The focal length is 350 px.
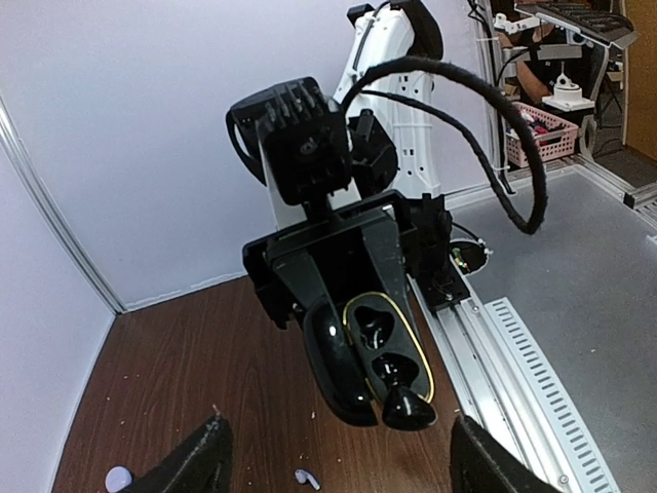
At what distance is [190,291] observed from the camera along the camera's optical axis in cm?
74.6

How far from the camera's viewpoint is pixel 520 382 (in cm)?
36.6

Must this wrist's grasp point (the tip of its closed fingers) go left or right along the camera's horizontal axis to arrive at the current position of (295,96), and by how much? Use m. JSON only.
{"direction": "left", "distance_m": 0.018}

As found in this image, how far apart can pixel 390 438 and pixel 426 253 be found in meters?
0.27

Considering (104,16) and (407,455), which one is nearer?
(407,455)

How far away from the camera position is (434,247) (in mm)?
496

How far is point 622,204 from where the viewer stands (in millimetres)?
544

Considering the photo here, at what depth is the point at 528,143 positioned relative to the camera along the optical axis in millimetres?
128

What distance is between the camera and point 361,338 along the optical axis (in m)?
0.13

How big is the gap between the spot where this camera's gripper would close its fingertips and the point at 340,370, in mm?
26

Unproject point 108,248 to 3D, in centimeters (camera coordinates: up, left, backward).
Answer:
(2.1, 56.3, -72.1)

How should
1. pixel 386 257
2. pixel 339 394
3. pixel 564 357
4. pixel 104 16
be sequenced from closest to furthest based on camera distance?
pixel 339 394
pixel 386 257
pixel 564 357
pixel 104 16

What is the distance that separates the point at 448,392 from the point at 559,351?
0.16 m

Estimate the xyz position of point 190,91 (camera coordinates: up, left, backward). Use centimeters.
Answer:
(31.0, 27.8, -56.2)

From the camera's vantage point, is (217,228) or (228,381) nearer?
(228,381)

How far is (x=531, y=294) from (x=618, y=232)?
0.25 m

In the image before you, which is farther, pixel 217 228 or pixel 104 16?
pixel 217 228

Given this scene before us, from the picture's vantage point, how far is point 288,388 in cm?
46.9

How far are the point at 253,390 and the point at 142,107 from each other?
0.56m

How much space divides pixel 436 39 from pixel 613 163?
94.65 inches

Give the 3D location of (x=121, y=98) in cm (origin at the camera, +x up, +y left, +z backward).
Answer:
(31.3, 42.6, -54.2)

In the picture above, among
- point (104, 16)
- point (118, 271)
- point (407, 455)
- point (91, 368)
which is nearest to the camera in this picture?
point (407, 455)

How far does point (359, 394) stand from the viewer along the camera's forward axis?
0.356ft

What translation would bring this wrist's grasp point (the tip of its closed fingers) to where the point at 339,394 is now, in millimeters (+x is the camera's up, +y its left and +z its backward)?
(7, 1, -16)

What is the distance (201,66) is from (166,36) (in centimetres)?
9.4

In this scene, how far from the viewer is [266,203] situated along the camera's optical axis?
0.71 metres

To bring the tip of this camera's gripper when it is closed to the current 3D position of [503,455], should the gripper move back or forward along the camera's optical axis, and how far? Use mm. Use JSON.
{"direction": "back", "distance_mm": 26}
